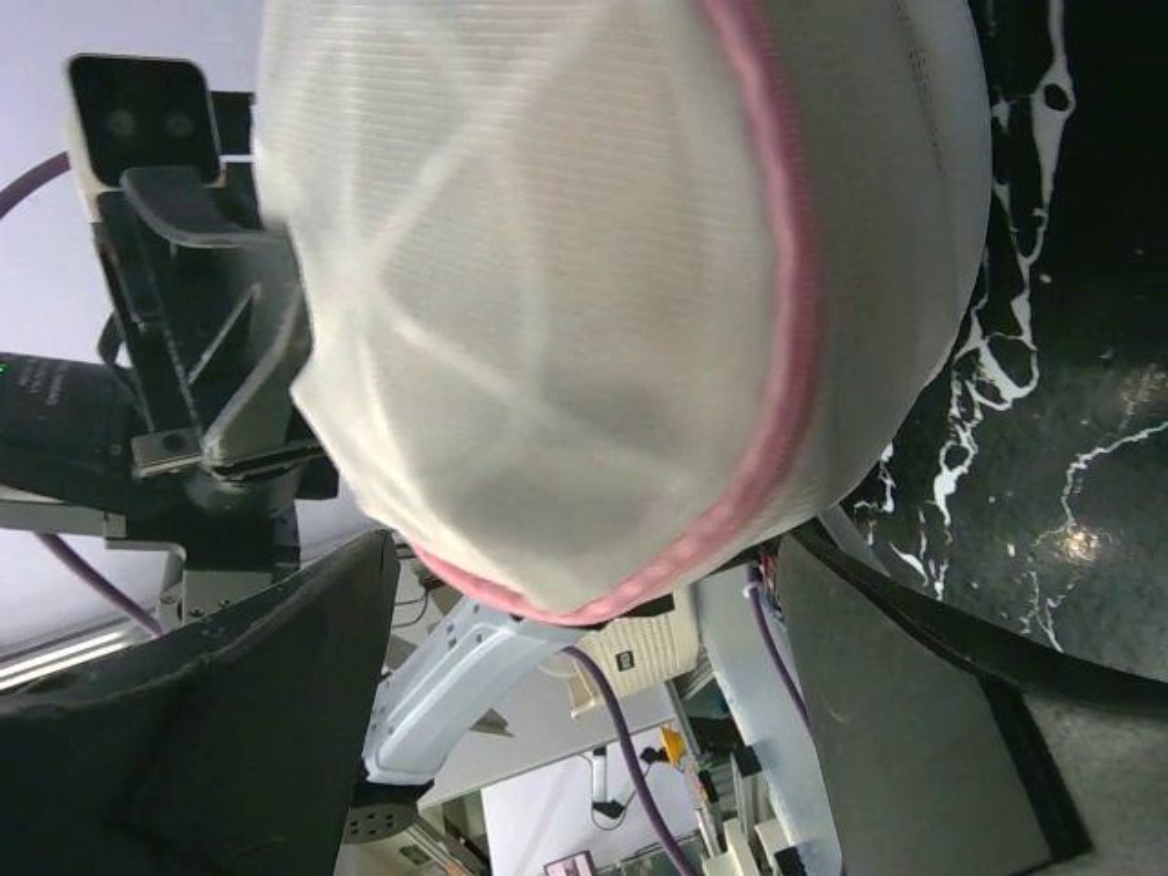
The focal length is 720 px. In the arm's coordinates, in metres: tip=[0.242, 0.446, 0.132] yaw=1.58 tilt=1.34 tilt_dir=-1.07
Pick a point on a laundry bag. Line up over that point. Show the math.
Laundry bag: at (548, 276)
Spot straight below the gripper: (1093, 394)
Error right in the picture ≈ -0.032 m
Error up in the picture ≈ 0.054 m
Picture right, in the arm's axes = (cos(yaw), sin(yaw)) = (cos(1.58), sin(1.58)) = (-0.009, 1.000)
Picture up, in the arm's axes = (-sin(yaw), cos(yaw)) = (-1.000, -0.009)
Move = error right × picture right + error up × picture up = -0.032 × (-0.009, 1.000) + 0.054 × (-1.000, -0.009) = (-0.054, -0.032) m
Goal = tip + move = (0.242, 0.446) + (-0.054, -0.032) = (0.188, 0.414) m
Distance to move = √((-0.054)² + (-0.032)²) = 0.063 m
Already lined up (within 0.02 m)? 0.063 ≥ 0.02, so no
